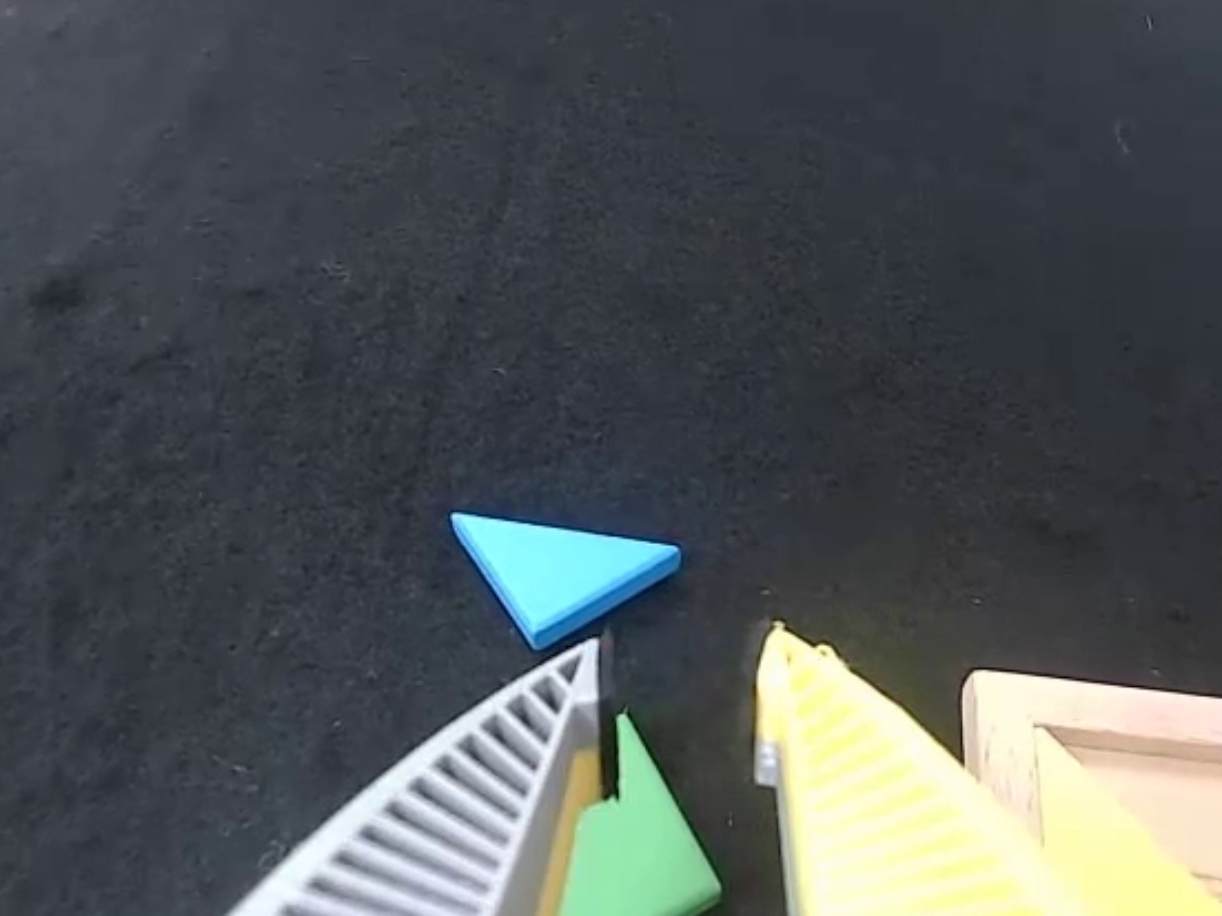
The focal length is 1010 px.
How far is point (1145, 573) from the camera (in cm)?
18.2
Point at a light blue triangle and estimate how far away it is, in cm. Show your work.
Pixel: (562, 573)
Edge pixels: (550, 646), (567, 527)
Size in pixels = √((567 − 550)² + (646 − 527)²) = 120 px
Actual size ≈ 2.1 cm
Depth = focal length × actual size ÷ size in pixels = 1010 × 2.1 ÷ 120 = 17.7 cm
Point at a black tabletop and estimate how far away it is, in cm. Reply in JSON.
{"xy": [868, 245], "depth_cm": 23.1}
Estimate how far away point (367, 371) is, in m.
0.207
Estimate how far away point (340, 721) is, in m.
0.163
